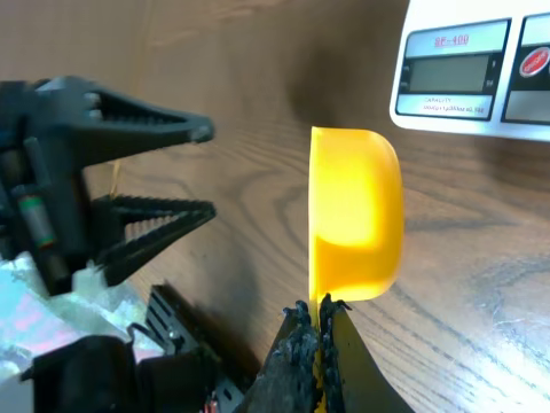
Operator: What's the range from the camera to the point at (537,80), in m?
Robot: It's roughly 0.177 metres from the lens.
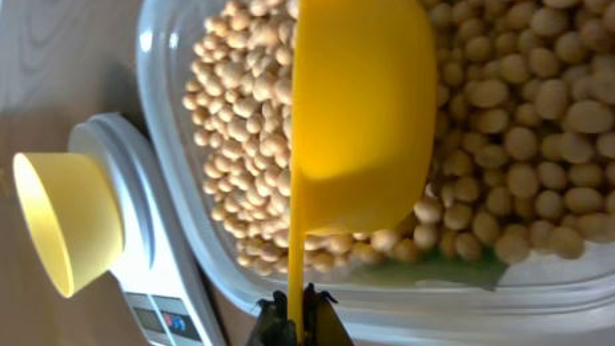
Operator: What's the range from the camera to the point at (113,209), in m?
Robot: It's roughly 0.320 metres from the lens.
